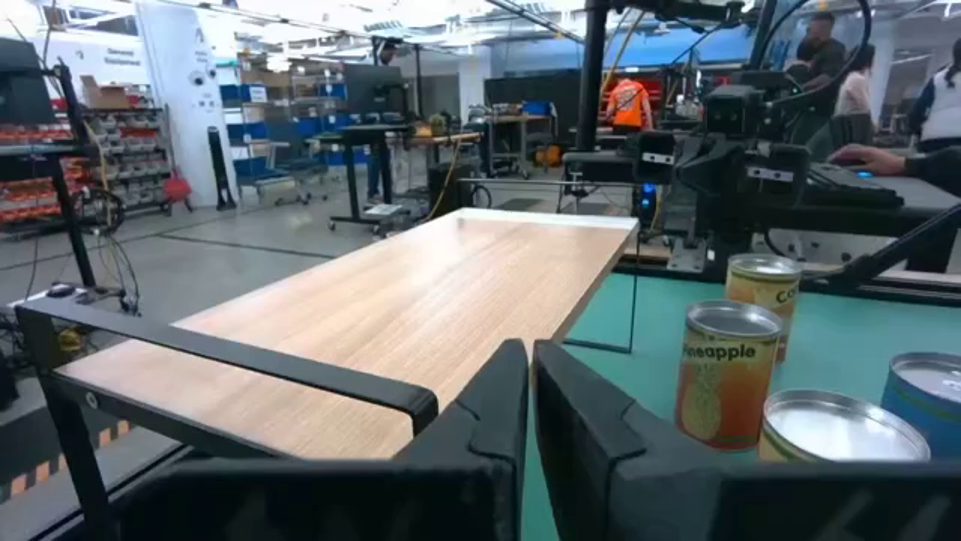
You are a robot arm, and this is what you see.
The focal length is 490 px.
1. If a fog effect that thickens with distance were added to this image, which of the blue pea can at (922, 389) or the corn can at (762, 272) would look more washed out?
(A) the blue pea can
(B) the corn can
B
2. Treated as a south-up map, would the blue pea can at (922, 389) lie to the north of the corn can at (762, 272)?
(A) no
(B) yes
B
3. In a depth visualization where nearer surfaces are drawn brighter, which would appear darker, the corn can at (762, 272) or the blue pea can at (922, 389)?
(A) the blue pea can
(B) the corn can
B
